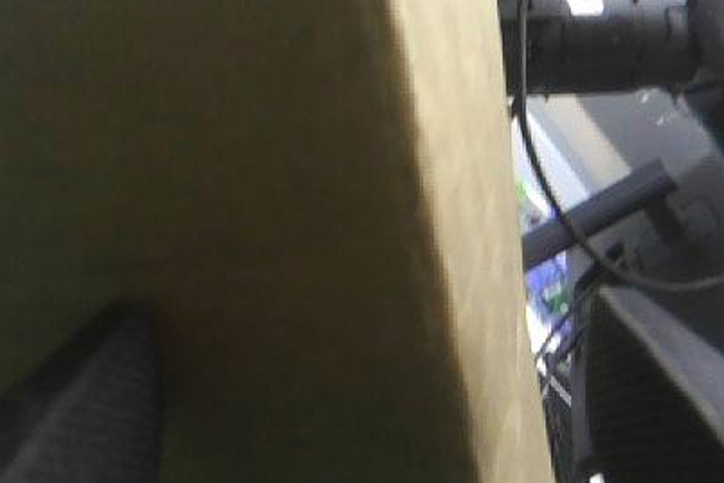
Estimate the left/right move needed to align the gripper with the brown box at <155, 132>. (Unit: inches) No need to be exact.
left 1 in

